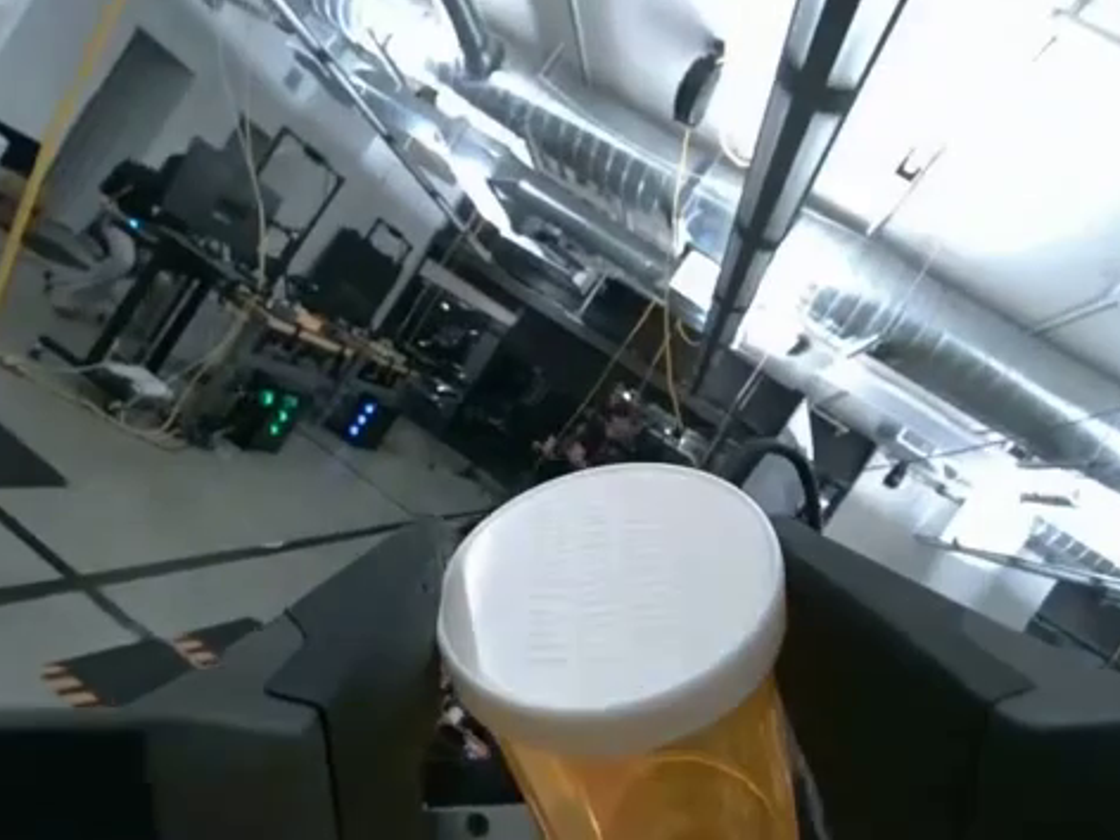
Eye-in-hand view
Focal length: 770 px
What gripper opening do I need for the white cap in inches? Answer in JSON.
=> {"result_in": 1.5}
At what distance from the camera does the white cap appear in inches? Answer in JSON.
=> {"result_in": 3.4}
